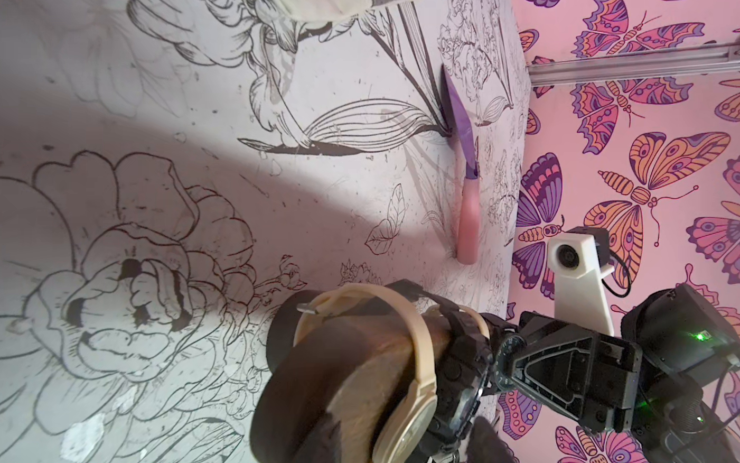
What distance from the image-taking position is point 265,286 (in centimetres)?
18.8

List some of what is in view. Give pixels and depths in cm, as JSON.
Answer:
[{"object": "bar", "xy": [349, 380], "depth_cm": 10.2}]

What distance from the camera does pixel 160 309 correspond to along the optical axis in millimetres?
146

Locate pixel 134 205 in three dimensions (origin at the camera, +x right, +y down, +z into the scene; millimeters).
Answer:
(-82, -8, 136)

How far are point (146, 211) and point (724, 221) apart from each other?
34.69 inches

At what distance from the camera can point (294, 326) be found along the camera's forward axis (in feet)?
0.61

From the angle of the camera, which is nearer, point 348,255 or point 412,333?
point 412,333

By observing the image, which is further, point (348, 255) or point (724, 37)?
point (724, 37)

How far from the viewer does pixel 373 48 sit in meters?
0.25

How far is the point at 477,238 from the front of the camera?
416mm

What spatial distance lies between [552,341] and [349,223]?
0.588ft

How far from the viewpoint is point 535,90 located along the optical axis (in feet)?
2.69

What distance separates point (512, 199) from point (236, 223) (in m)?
0.66

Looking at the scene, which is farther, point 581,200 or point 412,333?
point 581,200

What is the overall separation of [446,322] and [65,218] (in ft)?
0.49

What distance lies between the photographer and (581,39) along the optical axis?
0.68 meters

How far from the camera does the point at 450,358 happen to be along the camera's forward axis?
162 mm

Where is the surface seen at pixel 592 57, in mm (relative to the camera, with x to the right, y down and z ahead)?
(487, -354, 728)
